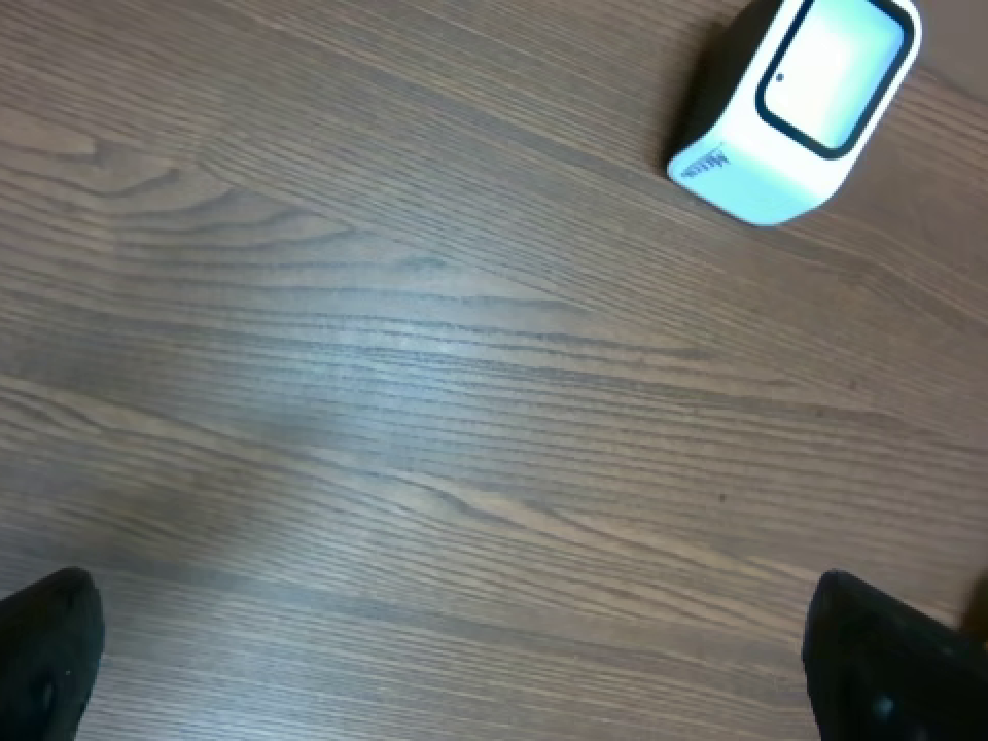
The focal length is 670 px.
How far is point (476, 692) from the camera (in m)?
0.383
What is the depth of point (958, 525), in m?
0.494
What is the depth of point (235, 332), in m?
0.347
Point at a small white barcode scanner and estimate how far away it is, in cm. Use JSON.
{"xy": [809, 60], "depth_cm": 36.3}
